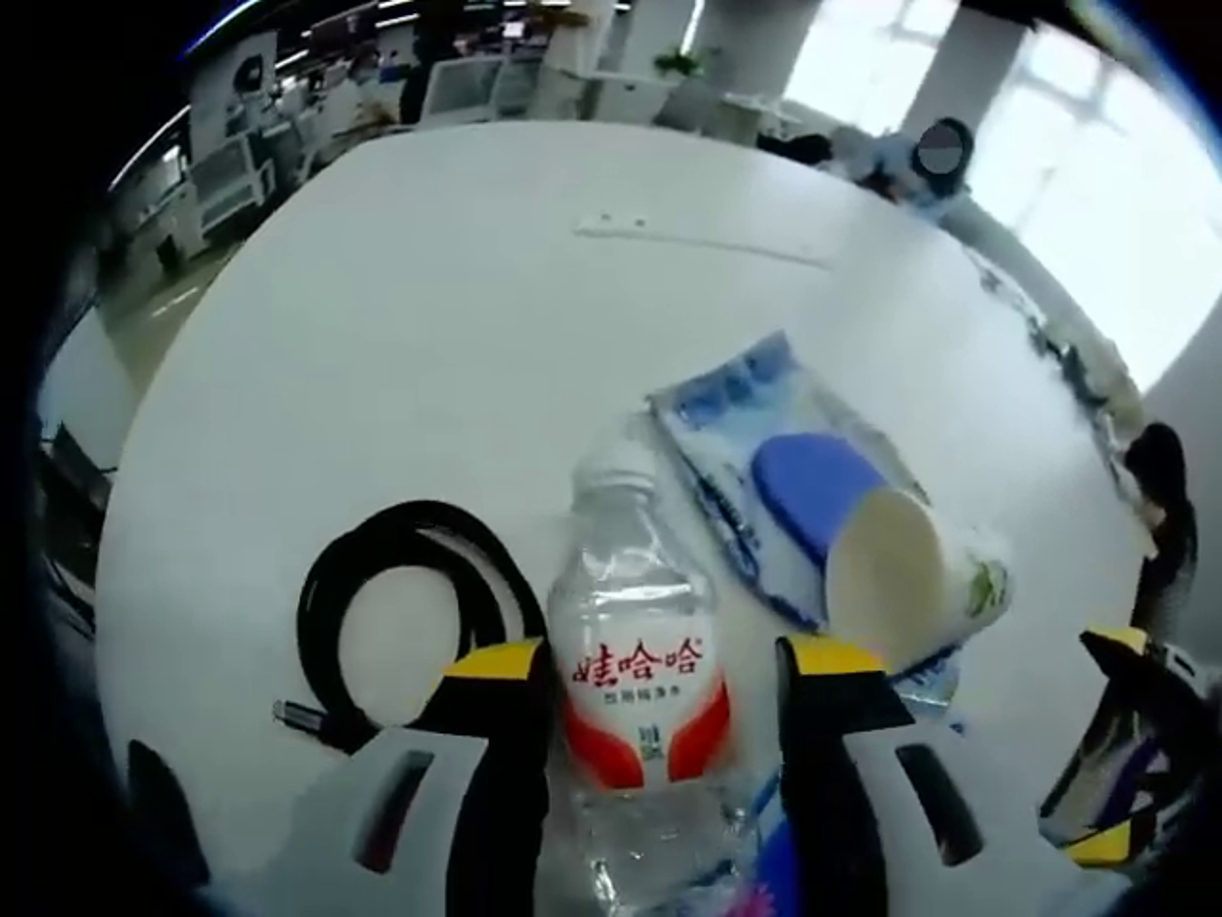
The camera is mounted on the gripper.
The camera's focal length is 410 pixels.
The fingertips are 34 mm off the table.
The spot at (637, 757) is 56 mm above the table.
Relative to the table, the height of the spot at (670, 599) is 53 mm.
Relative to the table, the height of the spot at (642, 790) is 55 mm.
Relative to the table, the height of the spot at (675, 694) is 56 mm.
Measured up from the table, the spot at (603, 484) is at 40 mm.
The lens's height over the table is 165 mm.
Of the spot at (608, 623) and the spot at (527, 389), the spot at (527, 389) is lower.
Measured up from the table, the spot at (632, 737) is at 56 mm.
